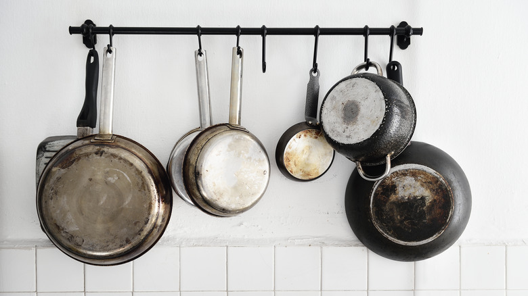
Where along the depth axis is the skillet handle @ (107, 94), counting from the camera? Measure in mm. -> 951 mm
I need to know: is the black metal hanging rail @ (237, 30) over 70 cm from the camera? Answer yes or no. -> Yes
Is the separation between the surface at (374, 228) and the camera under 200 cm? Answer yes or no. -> Yes
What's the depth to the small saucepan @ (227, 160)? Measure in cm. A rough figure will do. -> 97 cm
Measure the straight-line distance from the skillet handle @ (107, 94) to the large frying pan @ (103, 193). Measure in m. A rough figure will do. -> 0.22 m
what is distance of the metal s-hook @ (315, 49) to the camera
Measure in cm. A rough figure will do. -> 99 cm
